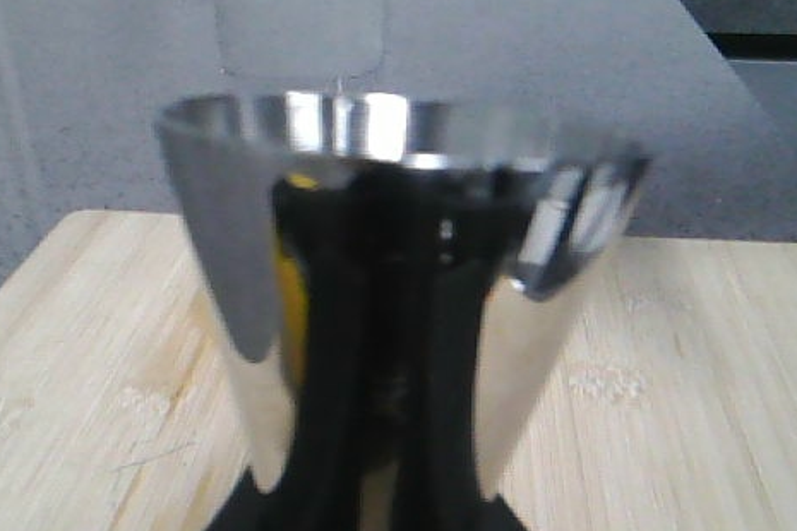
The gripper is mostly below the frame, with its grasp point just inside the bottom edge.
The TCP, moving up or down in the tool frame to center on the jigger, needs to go 5 centimeters up.
